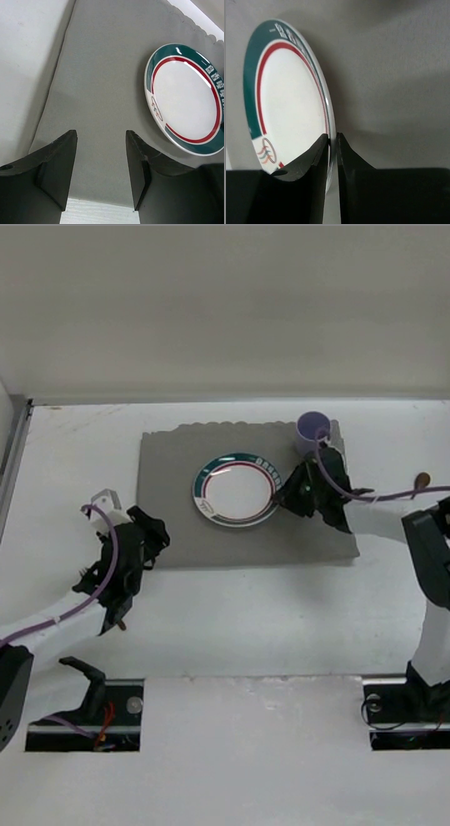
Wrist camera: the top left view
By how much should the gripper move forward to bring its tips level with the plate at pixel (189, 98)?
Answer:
15 centimetres
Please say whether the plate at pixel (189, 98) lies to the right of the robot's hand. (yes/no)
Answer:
Yes
